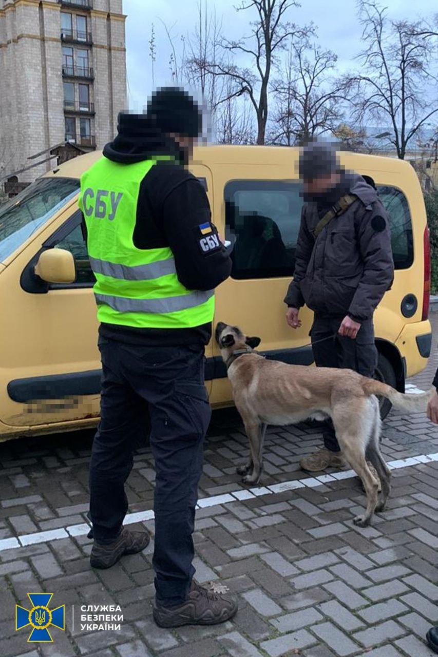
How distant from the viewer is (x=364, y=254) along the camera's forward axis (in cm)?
384

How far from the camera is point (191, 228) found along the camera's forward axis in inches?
91.0

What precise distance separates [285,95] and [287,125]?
0.74 meters

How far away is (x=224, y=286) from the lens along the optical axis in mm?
4312

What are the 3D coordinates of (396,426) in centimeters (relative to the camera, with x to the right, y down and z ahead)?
(154, 85, 525)

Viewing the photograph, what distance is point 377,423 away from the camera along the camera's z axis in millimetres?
3654

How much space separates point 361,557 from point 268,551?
489 millimetres

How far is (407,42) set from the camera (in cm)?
1477

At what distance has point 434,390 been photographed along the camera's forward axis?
2.73m

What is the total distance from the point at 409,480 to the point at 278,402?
3.65 feet

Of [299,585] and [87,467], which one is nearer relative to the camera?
[299,585]

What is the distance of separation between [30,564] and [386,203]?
3.67 m

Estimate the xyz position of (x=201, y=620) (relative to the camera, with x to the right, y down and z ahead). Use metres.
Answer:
(-0.07, 1.25, 2.58)

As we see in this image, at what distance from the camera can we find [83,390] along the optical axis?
3910 mm

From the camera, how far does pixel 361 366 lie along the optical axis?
13.4 feet

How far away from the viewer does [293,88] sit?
1586 cm

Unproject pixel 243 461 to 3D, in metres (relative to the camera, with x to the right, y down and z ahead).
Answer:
(0.18, 0.98, 4.45)

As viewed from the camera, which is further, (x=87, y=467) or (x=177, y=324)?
(x=87, y=467)

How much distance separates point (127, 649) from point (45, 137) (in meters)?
46.8

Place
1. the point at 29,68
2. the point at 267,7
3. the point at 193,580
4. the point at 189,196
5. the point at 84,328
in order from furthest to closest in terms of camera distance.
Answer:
1. the point at 29,68
2. the point at 267,7
3. the point at 84,328
4. the point at 193,580
5. the point at 189,196

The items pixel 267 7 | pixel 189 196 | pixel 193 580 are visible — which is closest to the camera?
pixel 189 196

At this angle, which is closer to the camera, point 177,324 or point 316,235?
point 177,324

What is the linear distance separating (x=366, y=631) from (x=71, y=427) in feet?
7.32
